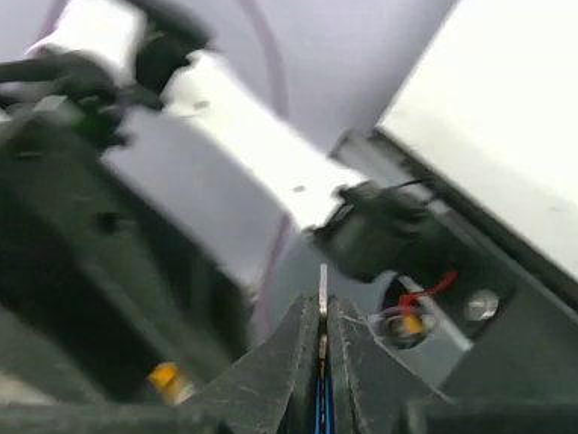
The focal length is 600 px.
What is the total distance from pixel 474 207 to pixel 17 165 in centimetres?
49.4

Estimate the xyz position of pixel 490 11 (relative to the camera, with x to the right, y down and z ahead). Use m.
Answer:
(0.239, -0.243, 0.692)

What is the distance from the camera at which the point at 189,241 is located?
0.232 m

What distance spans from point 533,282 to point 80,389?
1.425 feet

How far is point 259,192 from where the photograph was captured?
2.808 ft

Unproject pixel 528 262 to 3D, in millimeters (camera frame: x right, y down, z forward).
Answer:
(218, 41, 525)

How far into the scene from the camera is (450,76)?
27.90 inches

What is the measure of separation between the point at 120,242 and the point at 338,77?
0.662m

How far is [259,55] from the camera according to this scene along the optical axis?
0.758m

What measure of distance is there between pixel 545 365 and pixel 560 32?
13.39 inches

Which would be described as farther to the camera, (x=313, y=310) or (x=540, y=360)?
(x=540, y=360)

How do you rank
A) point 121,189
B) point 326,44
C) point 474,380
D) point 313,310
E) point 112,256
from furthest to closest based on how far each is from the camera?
1. point 326,44
2. point 474,380
3. point 121,189
4. point 112,256
5. point 313,310

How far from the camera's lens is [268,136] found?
0.540m

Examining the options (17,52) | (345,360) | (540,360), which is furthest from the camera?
(17,52)

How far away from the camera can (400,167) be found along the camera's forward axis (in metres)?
0.716

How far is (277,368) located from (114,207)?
0.365ft

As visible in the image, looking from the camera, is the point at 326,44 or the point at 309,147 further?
the point at 326,44

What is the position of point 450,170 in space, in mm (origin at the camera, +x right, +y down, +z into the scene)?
(178, -52, 649)

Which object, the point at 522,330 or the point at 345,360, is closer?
the point at 345,360

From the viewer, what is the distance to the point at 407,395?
8.3 centimetres

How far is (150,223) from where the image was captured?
8.36 inches

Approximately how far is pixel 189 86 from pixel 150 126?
0.756 feet

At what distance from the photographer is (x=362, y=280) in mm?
537
